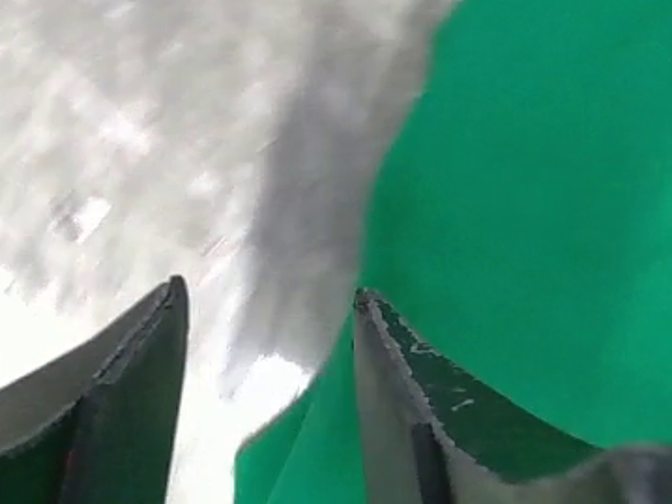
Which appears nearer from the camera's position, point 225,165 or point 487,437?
point 487,437

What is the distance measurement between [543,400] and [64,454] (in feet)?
0.431

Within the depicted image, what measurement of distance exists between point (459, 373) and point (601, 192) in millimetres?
89

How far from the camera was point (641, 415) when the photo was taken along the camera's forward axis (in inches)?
6.99

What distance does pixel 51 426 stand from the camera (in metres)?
0.078

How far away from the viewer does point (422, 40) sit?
18.6 centimetres

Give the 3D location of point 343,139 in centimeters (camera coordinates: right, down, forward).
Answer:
(0.2, -3.0, 19.2)

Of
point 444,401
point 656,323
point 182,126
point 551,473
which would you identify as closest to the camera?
point 551,473

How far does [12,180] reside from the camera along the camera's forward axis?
202 mm

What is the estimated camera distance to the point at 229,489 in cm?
20.9

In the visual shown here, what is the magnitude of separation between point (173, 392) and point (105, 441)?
46mm

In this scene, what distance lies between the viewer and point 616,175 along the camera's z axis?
0.170 m

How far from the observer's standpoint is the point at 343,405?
18.6 centimetres

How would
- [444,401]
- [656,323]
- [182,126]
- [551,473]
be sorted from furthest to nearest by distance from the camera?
[182,126] → [656,323] → [444,401] → [551,473]

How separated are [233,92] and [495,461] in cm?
14.6

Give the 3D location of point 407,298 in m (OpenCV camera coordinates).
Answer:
(0.017, 0.011, 0.181)

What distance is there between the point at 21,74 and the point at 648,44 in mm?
161

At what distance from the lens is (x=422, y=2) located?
18.5cm

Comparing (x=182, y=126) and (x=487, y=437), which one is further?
(x=182, y=126)

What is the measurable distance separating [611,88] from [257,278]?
0.328 ft

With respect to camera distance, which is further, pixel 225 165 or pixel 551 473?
pixel 225 165

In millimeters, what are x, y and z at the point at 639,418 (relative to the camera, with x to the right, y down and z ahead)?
(71, 39, 178)

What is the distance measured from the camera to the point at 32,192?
0.202m
